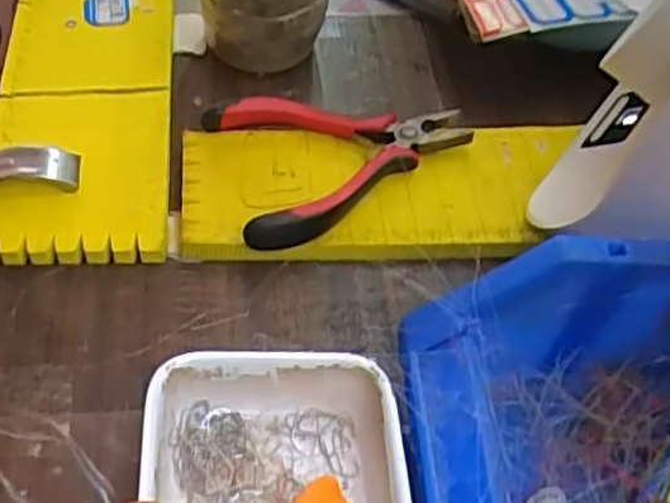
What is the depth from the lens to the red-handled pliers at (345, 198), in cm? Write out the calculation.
Opposite edges: (245, 224), (471, 140)
Actual size across the view ~ 10.3 cm
Size in the image = sqrt((471 - 245)**2 + (224 - 140)**2) = 241 px
Focal length ~ 800 px
Distance = focal length * actual size / size in the image = 800 * 10.3 / 241 = 34.2 cm
